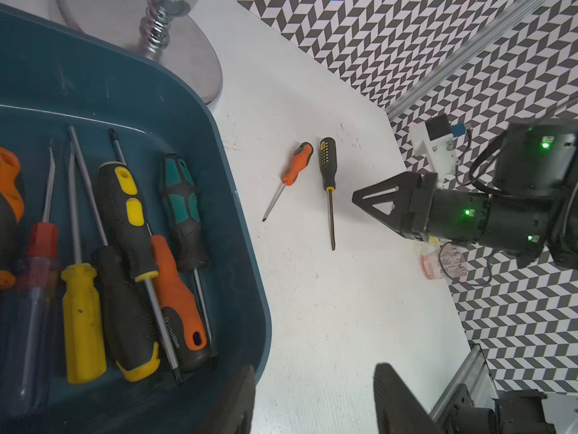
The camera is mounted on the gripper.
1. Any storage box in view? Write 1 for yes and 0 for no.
1
